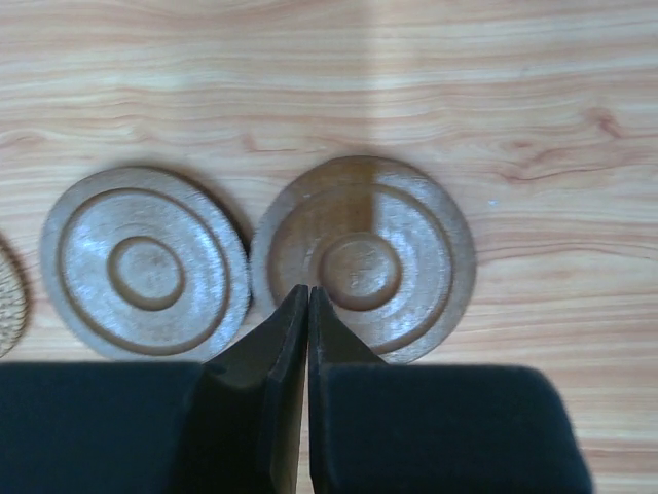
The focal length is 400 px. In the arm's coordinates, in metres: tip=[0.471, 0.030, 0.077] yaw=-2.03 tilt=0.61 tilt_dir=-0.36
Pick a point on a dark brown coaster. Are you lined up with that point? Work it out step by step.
Dark brown coaster: at (364, 226)
Spot straight below the gripper: (319, 259)
Offset right in the picture ≈ 0.022 m
Offset up in the picture ≈ 0.017 m
Picture right, in the arm's axes = (cos(yaw), sin(yaw)) = (cos(-2.03), sin(-2.03)) = (-0.443, -0.896)
Picture up, in the arm's axes = (-sin(yaw), cos(yaw)) = (0.896, -0.443)
Move = offset right × picture right + offset up × picture up = 0.022 × (-0.443, -0.896) + 0.017 × (0.896, -0.443) = (0.005, -0.027) m
Target = tip + move = (0.471, 0.030) + (0.005, -0.027) = (0.476, 0.003) m
Distance to move = √(0.005² + (-0.027)²) = 0.027 m
Lined up (within 0.02 m)? 0.027 ≥ 0.02, so no
